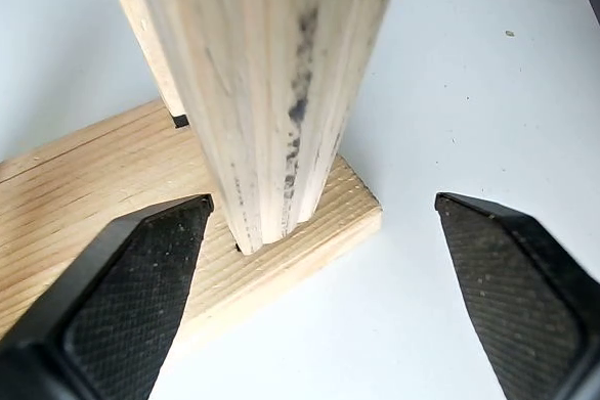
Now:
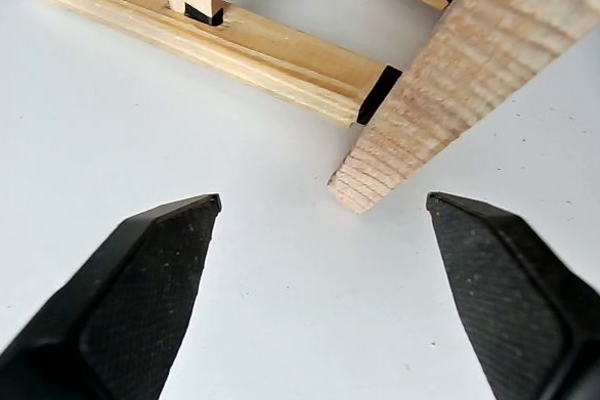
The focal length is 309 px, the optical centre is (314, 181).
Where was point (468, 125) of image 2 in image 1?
moved
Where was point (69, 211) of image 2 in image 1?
out of view
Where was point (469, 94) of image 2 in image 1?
moved
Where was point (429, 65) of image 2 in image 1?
moved
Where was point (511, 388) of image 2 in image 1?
on the gripper
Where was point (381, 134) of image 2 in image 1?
moved
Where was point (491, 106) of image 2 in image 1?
moved
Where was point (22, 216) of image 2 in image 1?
out of view
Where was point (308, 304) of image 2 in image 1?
out of view
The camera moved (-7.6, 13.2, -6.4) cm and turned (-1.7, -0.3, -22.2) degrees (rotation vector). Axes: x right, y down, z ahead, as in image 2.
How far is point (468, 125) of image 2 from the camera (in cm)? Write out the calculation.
Match in image 1: it moved, so can't triangulate
Estimated depth ≈ 8.7 cm
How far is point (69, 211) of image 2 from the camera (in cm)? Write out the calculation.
Match in image 1: out of view, so can't triangulate
Estimated depth ≈ 14.3 cm
